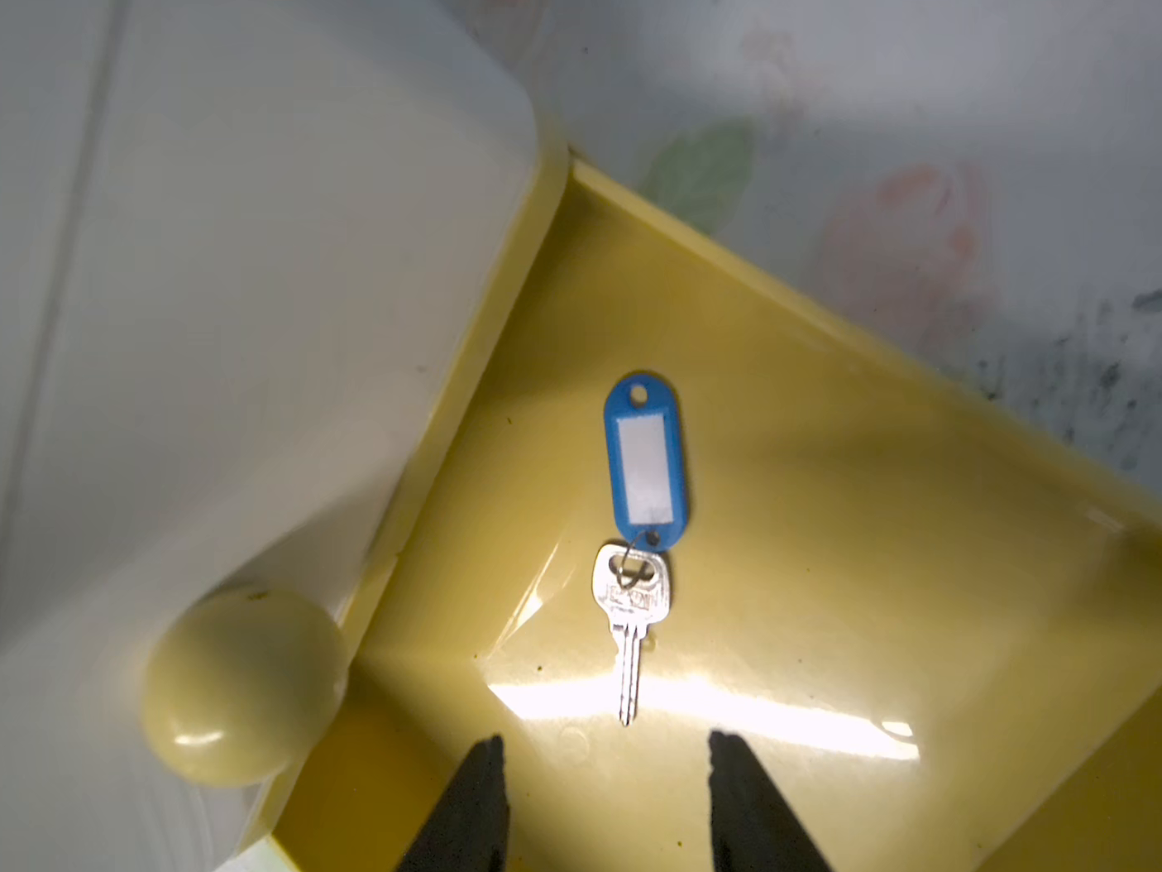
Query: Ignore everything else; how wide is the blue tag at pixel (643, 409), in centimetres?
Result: I'd say 2.2 cm.
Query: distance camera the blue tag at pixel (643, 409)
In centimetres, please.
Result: About 16.7 cm.
